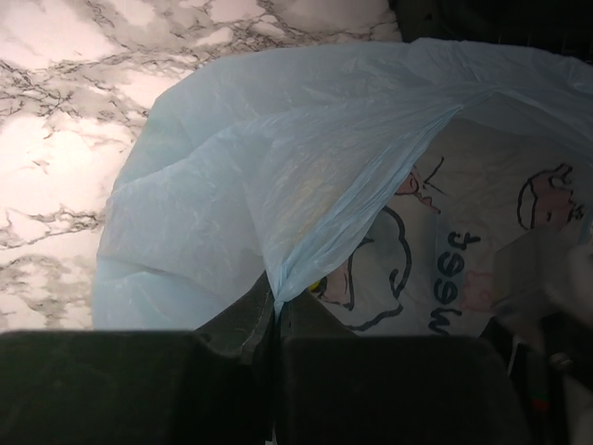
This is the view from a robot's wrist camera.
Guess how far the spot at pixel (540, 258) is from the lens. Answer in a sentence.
By my estimate, the spot at pixel (540, 258) is 131 mm from the camera.

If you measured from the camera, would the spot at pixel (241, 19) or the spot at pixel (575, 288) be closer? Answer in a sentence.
In the depth comparison of the spot at pixel (241, 19) and the spot at pixel (575, 288), the closer one is the spot at pixel (575, 288).

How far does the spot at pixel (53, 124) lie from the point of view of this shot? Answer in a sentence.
The spot at pixel (53, 124) has a depth from the camera of 334 mm.

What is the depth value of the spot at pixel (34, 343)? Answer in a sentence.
The estimated depth of the spot at pixel (34, 343) from the camera is 33 mm.

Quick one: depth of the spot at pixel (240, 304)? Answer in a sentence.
The estimated depth of the spot at pixel (240, 304) from the camera is 99 mm.

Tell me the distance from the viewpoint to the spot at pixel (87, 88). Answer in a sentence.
Looking through the camera, the spot at pixel (87, 88) is about 346 mm away.

